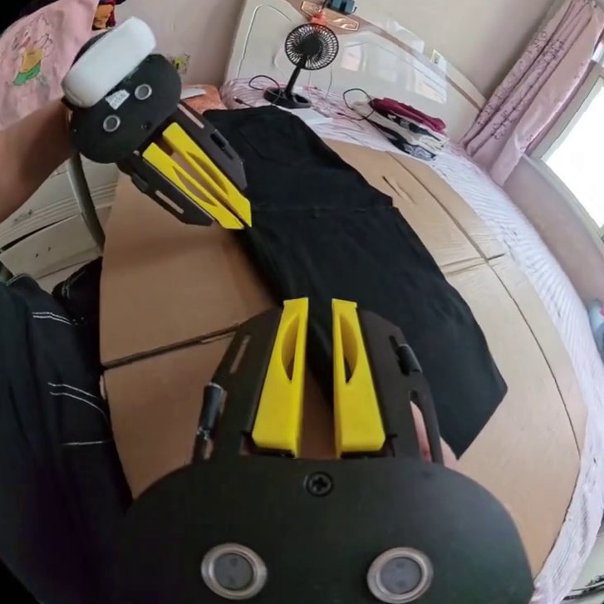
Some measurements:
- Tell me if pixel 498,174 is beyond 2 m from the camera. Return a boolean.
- true
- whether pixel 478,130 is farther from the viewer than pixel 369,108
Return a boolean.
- true
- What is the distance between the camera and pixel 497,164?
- roughly 3.22 m
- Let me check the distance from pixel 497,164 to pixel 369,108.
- roughly 3.45 m
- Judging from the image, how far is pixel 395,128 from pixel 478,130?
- roughly 3.48 m
